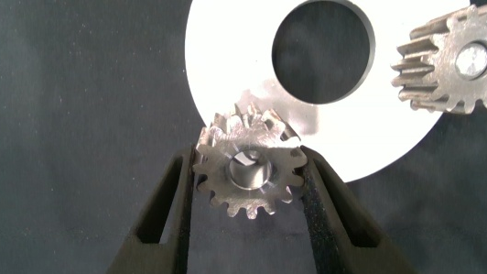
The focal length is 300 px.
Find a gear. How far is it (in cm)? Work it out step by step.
Position in the image: (252, 156)
Edge pixels: (235, 111), (261, 206)
Size in the image = √((261 − 235)² + (206 − 111)²) = 98 px
True size ≈ 3.7 cm
Depth = focal length × true size ÷ size in the image = 300 × 3.7 ÷ 98 = 11.3 cm
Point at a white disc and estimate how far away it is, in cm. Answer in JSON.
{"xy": [363, 128], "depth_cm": 15.6}
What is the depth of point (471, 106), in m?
0.113
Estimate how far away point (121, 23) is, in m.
0.156
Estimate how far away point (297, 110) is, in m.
0.155
